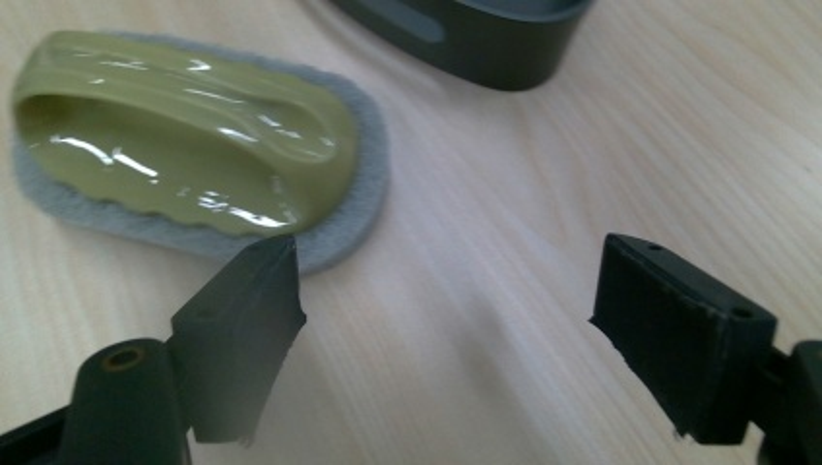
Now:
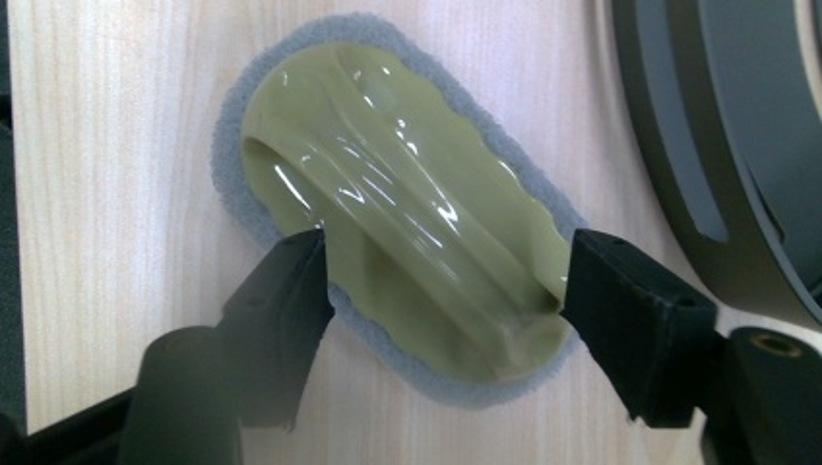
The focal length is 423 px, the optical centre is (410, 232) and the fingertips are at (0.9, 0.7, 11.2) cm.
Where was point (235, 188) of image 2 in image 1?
[40, 187]
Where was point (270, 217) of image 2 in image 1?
[78, 191]
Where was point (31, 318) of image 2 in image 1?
out of view
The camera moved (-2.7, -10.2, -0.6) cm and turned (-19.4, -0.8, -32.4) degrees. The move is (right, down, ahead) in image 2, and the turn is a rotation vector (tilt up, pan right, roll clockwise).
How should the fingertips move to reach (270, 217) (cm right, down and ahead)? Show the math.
In image 1: (78, 191)
Lens distortion: small
Corrected for the turn = (78, 191) rotated by (19.4, 0.8, 32.4) degrees = (158, -166)
Shift in y = -166 - 217 = -383 px
Pixels from centre = -166 - 232 = -398 px
Depth = (focal length * move down - pixels from centre * move ahead) / shift = (423 * (-10.2) - (-398) * (-0.6)) / (-383) = (-4314.6 - 238.8) / (-383) = -4553.4 / (-383) = 11.9 cm
Right of the camera = (x - centre x) * depth / focal length = (270 - 410) * 11.9 / 423 = -3.9 cm
Down from the camera = (y - centre y) * depth / focal length = (217 - 232) * 11.9 / 423 = -0.4 cm
Offset = (right, down, depth) - fingertips = (-3.9, -0.4, 11.9) - (0.9, 0.7, 11.2) = (-4.8, -1.1, 0.7) cm
Would the fingertips close on that exact spot? maybe
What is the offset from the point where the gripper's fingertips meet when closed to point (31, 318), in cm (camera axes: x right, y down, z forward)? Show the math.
In image 1: out of view, so can't triangulate
Estimated depth ≈ 15.1 cm
Right of the camera ≈ -13.7 cm
Down from the camera ≈ 3.1 cm
Offset = (right, down, depth) - fingertips = (-13.7, 3.1, 15.1) - (0.9, 0.7, 11.2) = (-14.6, 2.4, 3.9) cm
Would the fingertips close on that exact spot? no
